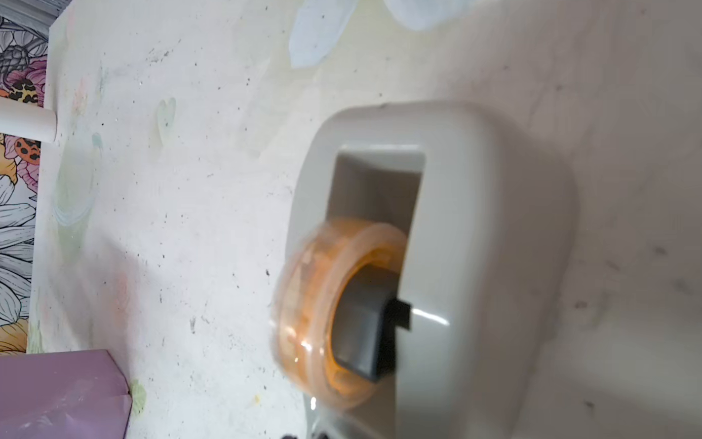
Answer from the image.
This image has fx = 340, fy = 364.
(1) Which one is deeper in the image, the grey tape dispenser at <457, 306> or point <164, 364>?
Solution: Point <164, 364>.
(2) I want to know how far point <218, 222> is from the camera.
Solution: Around 19.9 cm.
(3) how far apart the orange tape roll at <330, 306> and point <450, 310>
Solution: Around 2.3 cm.
(4) I want to know how far the orange tape roll at <330, 306> is from the camera.
Solution: Around 6.9 cm.
(5) Give me the range from the camera to point <198, 94>.
Solution: Around 22.8 cm.
(6) how much farther is point <576, 351> compared to point <450, 310>
Solution: Around 2.9 cm.
(7) What's the depth of point <319, 36> in this frame?
Solution: Around 16.3 cm.
